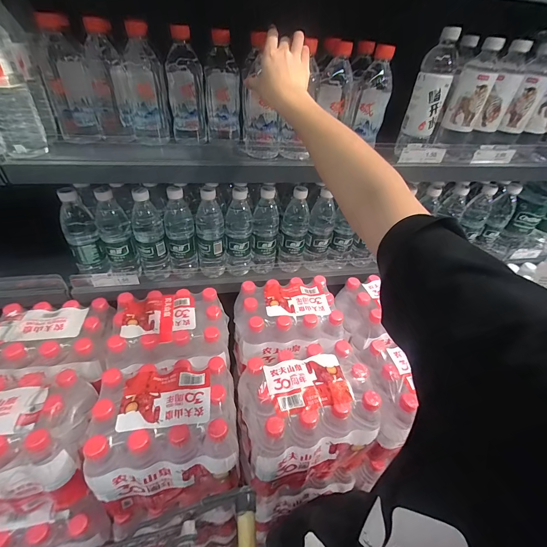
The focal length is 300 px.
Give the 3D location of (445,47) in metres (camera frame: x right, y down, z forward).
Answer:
(0.300, -0.393, 0.519)

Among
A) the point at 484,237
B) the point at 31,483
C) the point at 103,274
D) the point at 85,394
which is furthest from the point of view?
the point at 484,237

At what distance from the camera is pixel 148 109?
23.03 inches

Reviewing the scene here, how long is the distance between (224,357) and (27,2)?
80.1 centimetres

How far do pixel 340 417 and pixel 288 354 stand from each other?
14.7 centimetres

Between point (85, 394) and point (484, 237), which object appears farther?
point (484, 237)

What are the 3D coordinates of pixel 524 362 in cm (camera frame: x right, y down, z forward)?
(14.1, 5.0, 16.8)

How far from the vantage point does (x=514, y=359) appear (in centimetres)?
17.2

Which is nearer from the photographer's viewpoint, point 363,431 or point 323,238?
point 363,431

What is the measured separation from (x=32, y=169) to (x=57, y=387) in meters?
0.40

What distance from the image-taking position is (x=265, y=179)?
2.275 ft

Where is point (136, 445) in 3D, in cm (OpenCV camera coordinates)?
(-21.0, 26.3, 45.8)

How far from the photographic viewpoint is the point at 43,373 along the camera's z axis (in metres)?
0.61

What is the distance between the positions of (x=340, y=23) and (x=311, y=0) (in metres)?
0.07

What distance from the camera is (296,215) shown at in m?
0.72

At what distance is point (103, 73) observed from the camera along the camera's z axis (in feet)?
1.77

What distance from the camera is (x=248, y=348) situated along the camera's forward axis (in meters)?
0.67

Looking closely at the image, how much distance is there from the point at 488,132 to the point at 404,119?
0.606 feet

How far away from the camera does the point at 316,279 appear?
759 mm

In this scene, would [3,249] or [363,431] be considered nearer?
[363,431]

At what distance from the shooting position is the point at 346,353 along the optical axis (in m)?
0.61

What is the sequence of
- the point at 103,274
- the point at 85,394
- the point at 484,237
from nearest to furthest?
the point at 85,394
the point at 103,274
the point at 484,237

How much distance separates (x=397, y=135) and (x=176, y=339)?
63.0 cm
